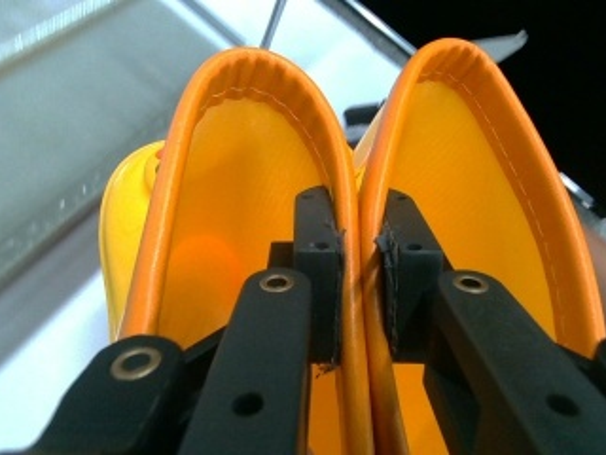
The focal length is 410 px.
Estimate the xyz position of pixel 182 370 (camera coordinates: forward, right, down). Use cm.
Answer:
(6.4, -1.8, 2.2)

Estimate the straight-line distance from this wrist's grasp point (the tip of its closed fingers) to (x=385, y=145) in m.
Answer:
0.03

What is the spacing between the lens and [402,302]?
0.09 metres

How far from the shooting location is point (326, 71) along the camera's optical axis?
1.642 feet

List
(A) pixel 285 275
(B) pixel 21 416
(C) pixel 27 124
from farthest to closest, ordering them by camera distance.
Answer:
(C) pixel 27 124
(B) pixel 21 416
(A) pixel 285 275

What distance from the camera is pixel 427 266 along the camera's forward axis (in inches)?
3.29

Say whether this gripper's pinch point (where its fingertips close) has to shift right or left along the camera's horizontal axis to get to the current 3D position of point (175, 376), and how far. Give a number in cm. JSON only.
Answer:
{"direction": "left", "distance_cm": 2.9}

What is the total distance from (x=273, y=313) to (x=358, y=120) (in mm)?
406

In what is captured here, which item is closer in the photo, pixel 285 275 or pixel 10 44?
pixel 285 275

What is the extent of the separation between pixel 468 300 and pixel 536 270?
139 millimetres

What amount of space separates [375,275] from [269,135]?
0.10 meters

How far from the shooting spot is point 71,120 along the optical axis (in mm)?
373

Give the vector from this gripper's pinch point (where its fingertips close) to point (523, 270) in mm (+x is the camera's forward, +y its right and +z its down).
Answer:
(80, 93, 25)

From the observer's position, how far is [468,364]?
2.51 inches

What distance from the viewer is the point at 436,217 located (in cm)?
19.3

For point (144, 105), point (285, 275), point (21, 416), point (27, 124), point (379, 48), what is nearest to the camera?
point (285, 275)

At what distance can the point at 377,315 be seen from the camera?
92 mm

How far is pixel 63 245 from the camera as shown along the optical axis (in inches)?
13.27

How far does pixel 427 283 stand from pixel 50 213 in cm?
34.5

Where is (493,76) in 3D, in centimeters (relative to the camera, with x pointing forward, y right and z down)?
(18.1, 8.6, -6.8)

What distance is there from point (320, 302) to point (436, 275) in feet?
0.08

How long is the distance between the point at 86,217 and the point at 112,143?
0.241ft

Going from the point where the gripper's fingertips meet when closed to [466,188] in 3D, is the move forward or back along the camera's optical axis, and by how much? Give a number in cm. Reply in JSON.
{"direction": "forward", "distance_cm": 8.8}

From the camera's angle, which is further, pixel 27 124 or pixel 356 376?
pixel 27 124

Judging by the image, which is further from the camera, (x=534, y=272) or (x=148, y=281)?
(x=534, y=272)

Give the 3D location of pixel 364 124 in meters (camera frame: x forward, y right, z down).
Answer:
(0.448, 0.068, -0.113)

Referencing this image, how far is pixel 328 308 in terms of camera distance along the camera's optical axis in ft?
0.29
